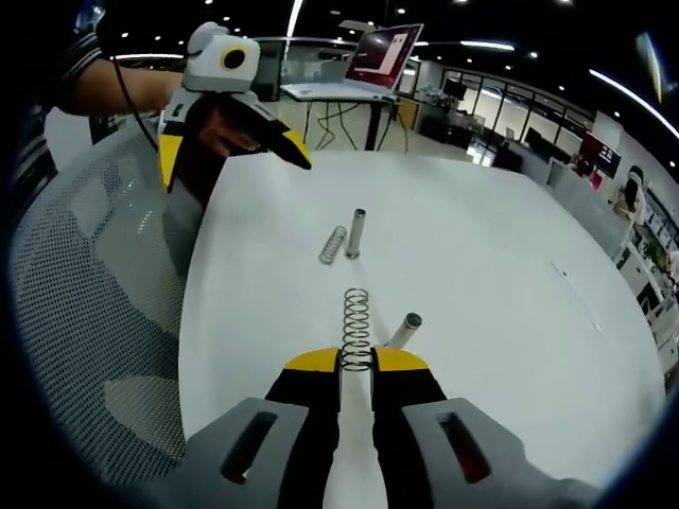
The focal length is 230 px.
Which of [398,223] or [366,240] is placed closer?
[366,240]

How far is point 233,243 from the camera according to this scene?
0.802 ft

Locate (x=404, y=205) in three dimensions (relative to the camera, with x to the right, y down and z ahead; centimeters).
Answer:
(9.3, -7.7, 35.9)

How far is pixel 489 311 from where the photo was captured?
21.5 centimetres

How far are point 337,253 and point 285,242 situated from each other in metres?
0.063

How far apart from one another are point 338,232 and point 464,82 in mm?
6272

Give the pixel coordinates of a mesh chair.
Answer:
[96, 317]

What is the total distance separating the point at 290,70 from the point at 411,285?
5.952 metres

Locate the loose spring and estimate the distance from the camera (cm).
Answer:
(333, 245), 25.7 cm

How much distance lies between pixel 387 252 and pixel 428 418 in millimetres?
224

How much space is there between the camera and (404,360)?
89mm

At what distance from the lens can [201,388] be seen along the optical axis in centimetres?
12.2

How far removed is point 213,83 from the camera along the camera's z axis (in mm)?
144

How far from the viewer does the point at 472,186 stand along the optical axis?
499 millimetres

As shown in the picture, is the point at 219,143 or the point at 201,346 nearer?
the point at 201,346

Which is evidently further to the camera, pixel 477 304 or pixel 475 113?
pixel 475 113

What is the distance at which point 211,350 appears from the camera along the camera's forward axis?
0.488ft

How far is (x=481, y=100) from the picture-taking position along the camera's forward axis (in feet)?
12.521

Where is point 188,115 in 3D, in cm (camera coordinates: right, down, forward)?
(-14.8, -12.6, 13.8)
